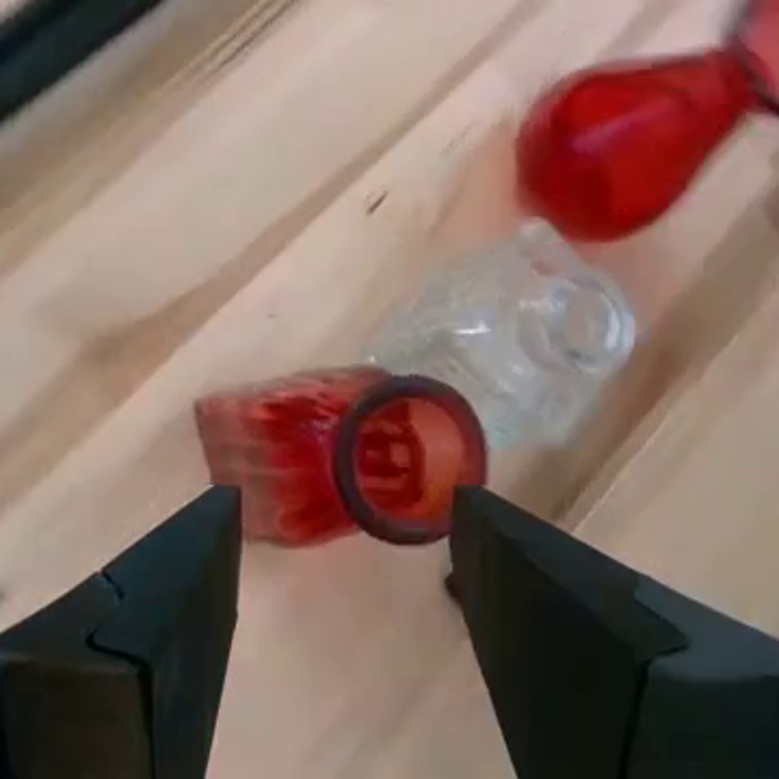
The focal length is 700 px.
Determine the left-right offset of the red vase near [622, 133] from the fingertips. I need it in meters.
0.106 m right
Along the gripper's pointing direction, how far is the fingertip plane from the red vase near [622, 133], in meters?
~0.166 m
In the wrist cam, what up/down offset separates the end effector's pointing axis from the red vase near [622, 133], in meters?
0.059 m up
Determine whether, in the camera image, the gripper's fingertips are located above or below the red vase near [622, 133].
below
